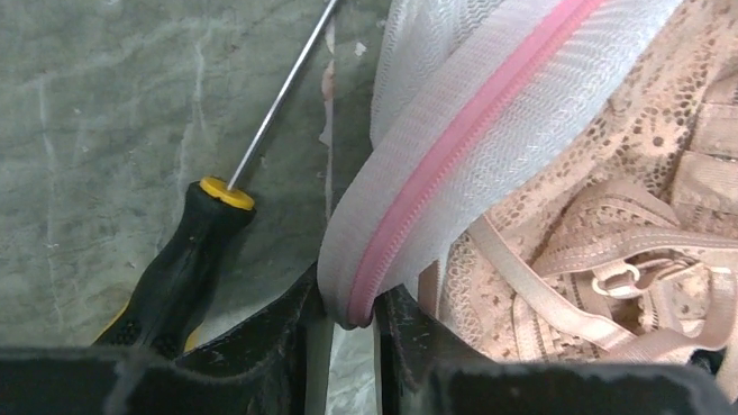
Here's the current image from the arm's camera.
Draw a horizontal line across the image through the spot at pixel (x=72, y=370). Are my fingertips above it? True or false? true
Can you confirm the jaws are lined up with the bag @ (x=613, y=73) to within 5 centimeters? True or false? false
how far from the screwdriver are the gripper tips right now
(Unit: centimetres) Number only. 5.7
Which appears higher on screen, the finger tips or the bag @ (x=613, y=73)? the bag @ (x=613, y=73)
